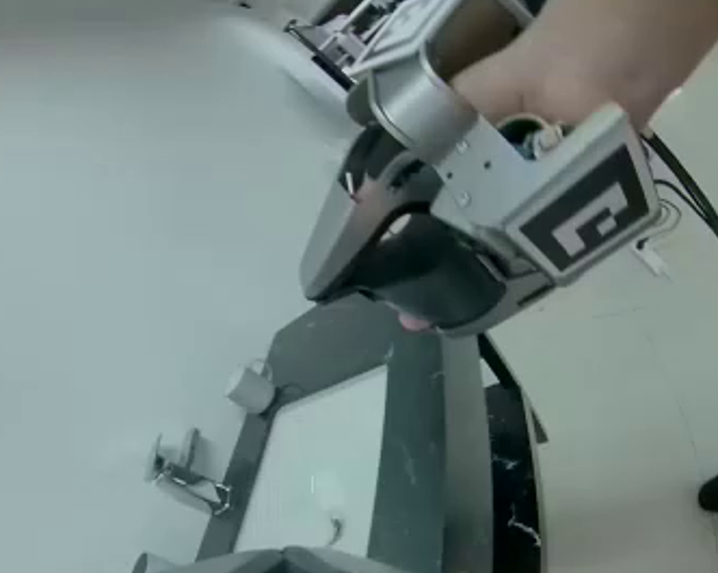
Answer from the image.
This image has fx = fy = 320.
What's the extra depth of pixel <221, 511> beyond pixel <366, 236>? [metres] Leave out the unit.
0.353

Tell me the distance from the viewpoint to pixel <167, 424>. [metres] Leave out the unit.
0.603

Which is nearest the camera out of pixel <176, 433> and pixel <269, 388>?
pixel <176, 433>

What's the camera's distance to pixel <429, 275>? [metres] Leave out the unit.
0.209

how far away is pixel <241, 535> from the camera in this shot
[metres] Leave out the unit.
0.495

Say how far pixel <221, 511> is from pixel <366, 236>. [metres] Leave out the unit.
0.690

